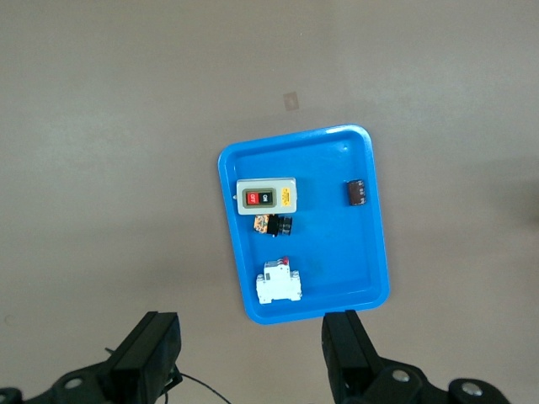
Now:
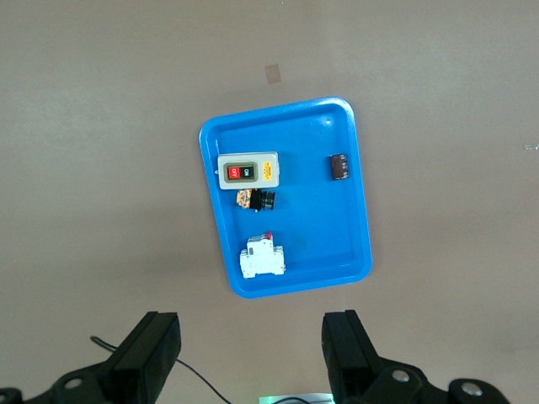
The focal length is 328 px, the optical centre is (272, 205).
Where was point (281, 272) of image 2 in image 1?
[298, 298]
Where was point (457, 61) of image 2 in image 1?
[472, 90]
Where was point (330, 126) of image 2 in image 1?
[347, 152]
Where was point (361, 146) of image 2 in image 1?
[378, 172]
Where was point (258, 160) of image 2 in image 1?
[277, 186]
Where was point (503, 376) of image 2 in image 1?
out of view
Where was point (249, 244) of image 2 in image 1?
[266, 269]
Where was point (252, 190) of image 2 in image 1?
[269, 215]
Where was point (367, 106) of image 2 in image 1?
[384, 133]
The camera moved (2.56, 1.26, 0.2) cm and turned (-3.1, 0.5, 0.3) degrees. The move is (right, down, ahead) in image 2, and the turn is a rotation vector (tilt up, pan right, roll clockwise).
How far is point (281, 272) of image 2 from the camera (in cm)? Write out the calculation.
Match in image 1: (298, 298)
Lens distortion: small
With the camera's turn undone = (298, 298) rotated by (3.1, -0.5, -0.3) degrees = (295, 279)
Shift in x = 295 - 281 = 14 px
Pixels from centre = 295 - 272 = 23 px
Depth = (focal length · move right - pixels from centre · move ahead) / shift = (328 · 2.56 - 23 · 0.2) / 14 = (839.68 - 4.6) / 14 = 835.08 / 14 = 59.6 cm
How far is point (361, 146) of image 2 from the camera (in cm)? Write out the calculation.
Match in image 1: (378, 172)
Lens distortion: small
With the camera's turn undone = (378, 172) rotated by (3.1, -0.5, -0.3) degrees = (375, 154)
Shift in x = 375 - 361 = 14 px
Pixels from centre = 375 - 272 = 103 px
Depth = (focal length · move right - pixels from centre · move ahead) / shift = (328 · 2.56 - 103 · 0.2) / 14 = (839.68 - 20.6) / 14 = 819.08 / 14 = 58.5 cm
